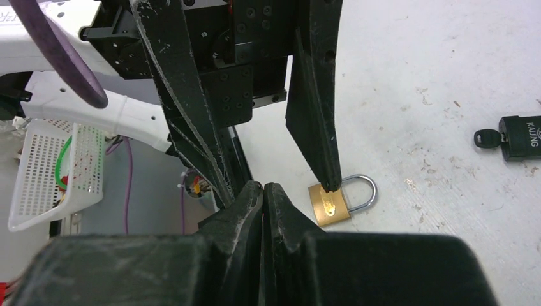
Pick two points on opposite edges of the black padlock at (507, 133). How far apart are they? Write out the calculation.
Real size ≈ 5.6 cm
Edges: (507, 116), (507, 160)
Apparent size = 160 − 116 = 44 px
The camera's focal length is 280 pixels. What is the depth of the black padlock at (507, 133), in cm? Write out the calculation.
Distance = focal length × real size / apparent size = 280 × 5.6 / 44 = 35.6 cm
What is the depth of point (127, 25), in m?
0.237
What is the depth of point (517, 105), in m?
0.370
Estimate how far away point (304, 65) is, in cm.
16.1
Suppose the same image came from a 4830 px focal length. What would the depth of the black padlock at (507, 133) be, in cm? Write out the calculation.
Distance = focal length × real size / apparent size = 4830 × 5.6 / 44 = 614.7 cm
